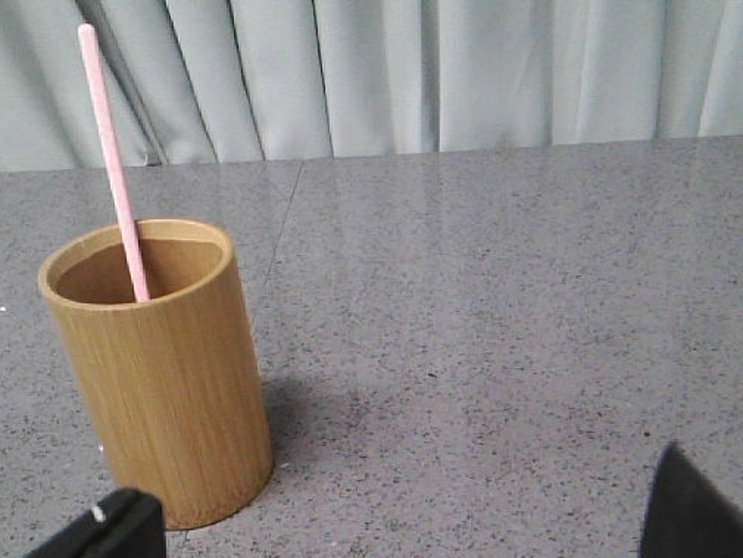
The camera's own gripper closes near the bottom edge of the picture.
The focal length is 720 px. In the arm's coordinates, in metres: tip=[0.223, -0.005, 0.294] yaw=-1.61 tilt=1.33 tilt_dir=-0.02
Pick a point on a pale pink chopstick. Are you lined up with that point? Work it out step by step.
Pale pink chopstick: at (87, 33)
Spot straight below the gripper: below the picture
Gap right in the picture ≈ -0.132 m
Gap up in the picture ≈ 0.266 m
Picture right, in the arm's axes = (cos(yaw), sin(yaw)) = (cos(-1.61), sin(-1.61)) = (-0.039, -0.999)
Picture up, in the arm's axes = (-sin(yaw), cos(yaw)) = (0.999, -0.039)
Move = gap right · picture right + gap up · picture up = -0.132 · (-0.039, -0.999) + 0.266 · (0.999, -0.039) = (0.271, 0.121) m
Goal = tip + move = (0.223, -0.005) + (0.271, 0.121) = (0.494, 0.116) m
Length of the move = √(0.271² + 0.121²) = 0.297 m
Lined up (within 0.02 m)? 0.297 ≥ 0.02, so no
